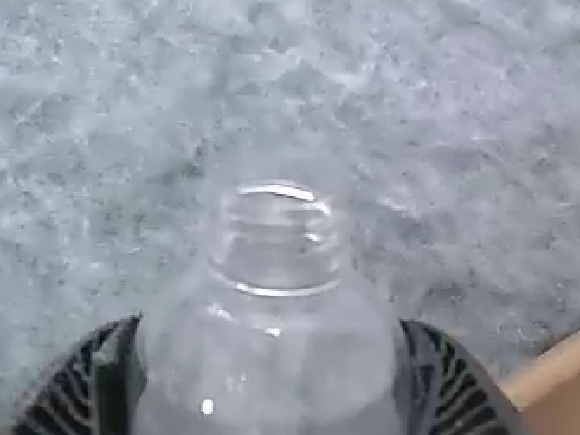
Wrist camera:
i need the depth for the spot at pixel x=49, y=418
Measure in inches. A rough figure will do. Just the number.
4
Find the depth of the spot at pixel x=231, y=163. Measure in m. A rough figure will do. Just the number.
0.24
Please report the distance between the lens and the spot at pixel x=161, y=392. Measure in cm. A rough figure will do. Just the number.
12
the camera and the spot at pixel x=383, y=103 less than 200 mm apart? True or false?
false
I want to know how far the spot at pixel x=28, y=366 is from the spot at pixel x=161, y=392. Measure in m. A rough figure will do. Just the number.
0.11
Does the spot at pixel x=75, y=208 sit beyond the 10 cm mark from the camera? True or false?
true
